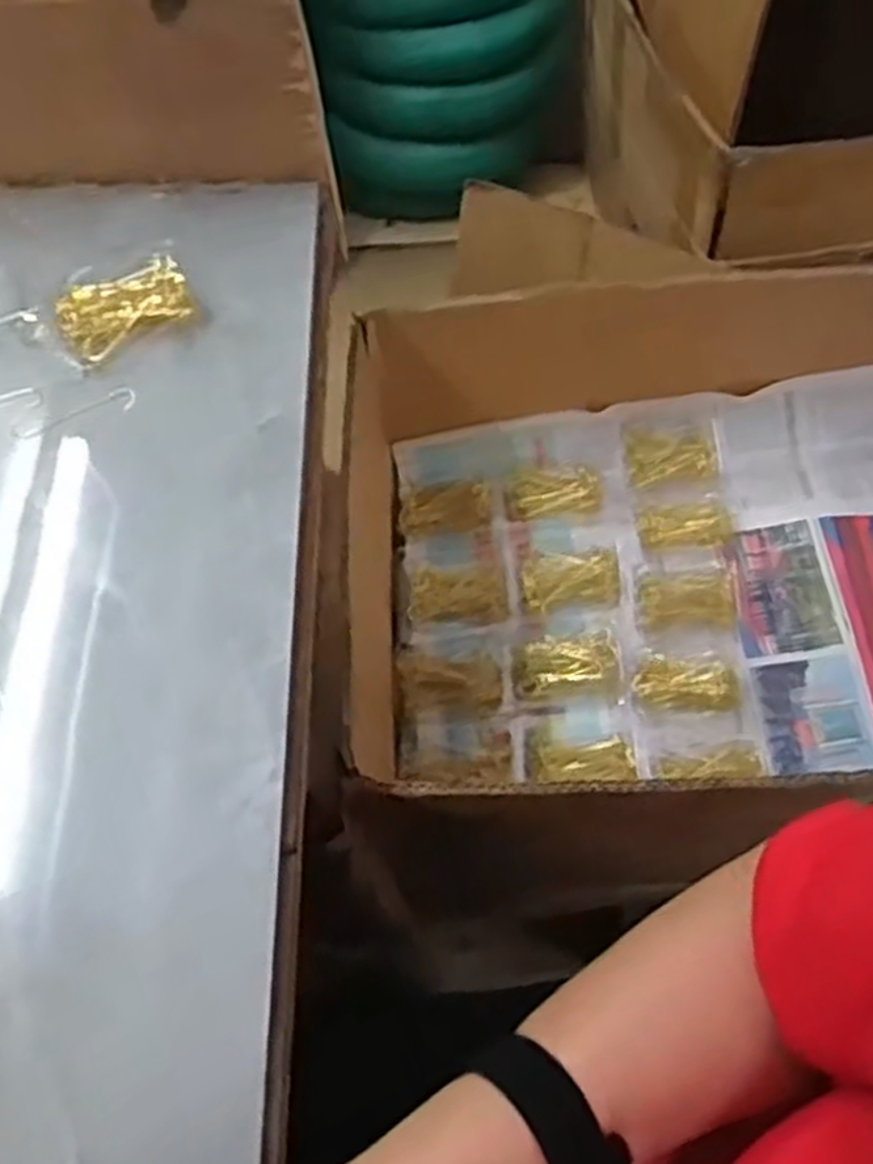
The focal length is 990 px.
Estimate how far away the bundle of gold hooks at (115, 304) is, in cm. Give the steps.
Opposite edges: (61, 339), (185, 275)
Physical size ≈ 7.7 cm
Size in the image = sqrt((185 - 61)^2 + (339 - 275)^2) = 140 px
Depth = focal length * physical size / size in the image = 990 * 7.7 / 140 = 54.5 cm
